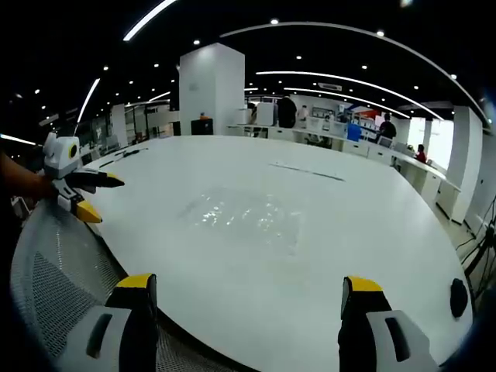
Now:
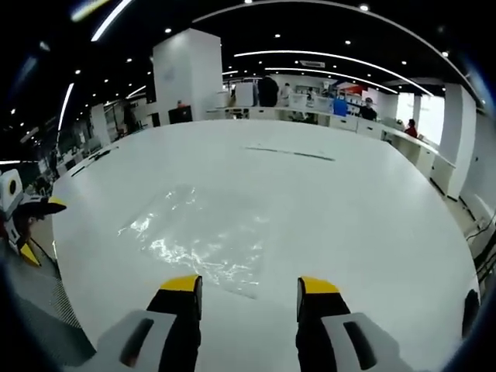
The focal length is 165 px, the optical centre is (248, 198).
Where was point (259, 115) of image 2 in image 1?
[277, 135]
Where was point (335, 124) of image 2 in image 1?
[348, 149]
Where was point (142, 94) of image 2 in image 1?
[164, 101]
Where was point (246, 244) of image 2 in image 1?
[284, 228]
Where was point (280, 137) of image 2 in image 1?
[300, 158]
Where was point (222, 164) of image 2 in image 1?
[257, 176]
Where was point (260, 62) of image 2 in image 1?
[279, 81]
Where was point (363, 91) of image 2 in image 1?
[377, 116]
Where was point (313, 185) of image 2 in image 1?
[327, 197]
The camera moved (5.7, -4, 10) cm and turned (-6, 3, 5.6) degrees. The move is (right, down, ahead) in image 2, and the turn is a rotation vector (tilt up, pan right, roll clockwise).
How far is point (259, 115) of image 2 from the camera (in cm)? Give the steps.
In image 1: (277, 135)
Lens distortion: too large to triangulate
Depth ≈ 237.1 cm
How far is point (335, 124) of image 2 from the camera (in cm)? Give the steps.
In image 1: (348, 149)
Lens distortion: too large to triangulate
Depth ≈ 200.2 cm
